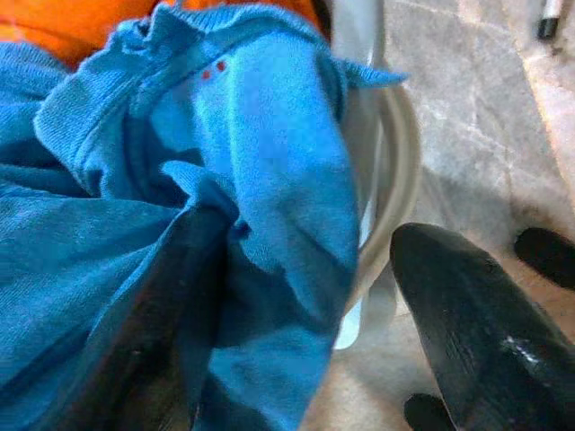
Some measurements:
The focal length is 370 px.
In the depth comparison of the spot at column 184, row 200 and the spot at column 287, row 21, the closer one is the spot at column 287, row 21.
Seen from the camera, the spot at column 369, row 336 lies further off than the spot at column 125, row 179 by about 53.5 cm.
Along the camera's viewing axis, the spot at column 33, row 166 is 10.8 cm out.
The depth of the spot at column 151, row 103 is 10.2 cm.
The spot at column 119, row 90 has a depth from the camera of 9.9 cm.
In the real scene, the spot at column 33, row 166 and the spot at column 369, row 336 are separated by 62.0 cm, point to point.
